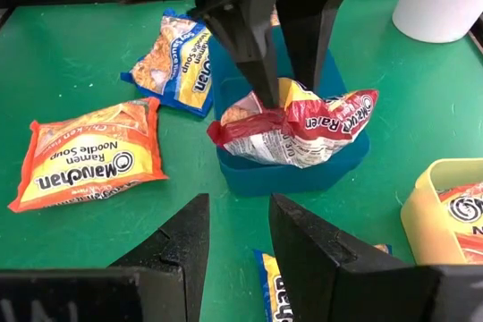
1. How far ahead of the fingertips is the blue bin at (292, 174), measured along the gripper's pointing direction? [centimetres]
14.0 cm.
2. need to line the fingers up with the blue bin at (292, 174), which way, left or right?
Right.
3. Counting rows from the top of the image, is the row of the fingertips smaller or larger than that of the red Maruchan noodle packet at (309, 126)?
Larger.
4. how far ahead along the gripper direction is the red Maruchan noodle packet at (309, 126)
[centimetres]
9.1 cm.
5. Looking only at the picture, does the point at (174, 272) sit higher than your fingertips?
No.
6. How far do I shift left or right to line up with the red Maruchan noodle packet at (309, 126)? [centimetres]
4.9 cm to the right.
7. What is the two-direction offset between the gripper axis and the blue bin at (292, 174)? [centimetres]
5.4 cm to the right, 4.7 cm down.
